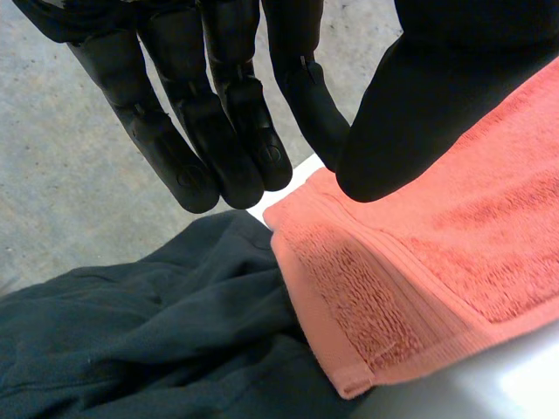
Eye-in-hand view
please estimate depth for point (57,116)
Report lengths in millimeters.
471 millimeters
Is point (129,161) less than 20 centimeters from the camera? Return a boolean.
False
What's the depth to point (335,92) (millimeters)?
620 millimeters
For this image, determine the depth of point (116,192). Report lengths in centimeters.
51.7 centimeters
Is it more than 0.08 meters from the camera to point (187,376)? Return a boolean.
True
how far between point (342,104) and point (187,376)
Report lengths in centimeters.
57.1 centimeters
